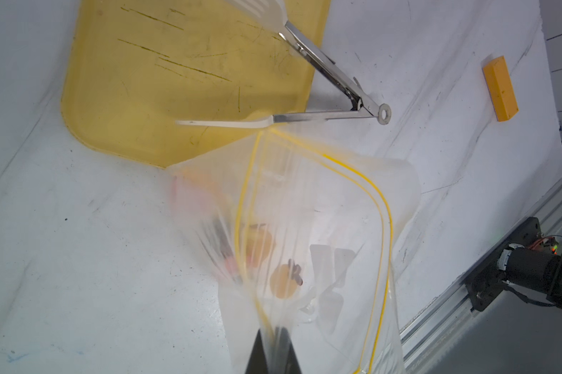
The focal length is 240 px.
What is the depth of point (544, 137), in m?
0.44
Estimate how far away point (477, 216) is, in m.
0.40
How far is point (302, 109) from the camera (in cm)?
28.2
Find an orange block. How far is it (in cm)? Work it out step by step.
Pixel: (500, 87)
Edge pixels: (492, 59), (510, 119)
Apparent size = sqrt((510 - 492)**2 + (119 - 59)**2) = 63 px
True size ~ 9.3 cm
Distance from the camera = focal length * true size / apparent size = 240 * 9.3 / 63 = 35.4 cm
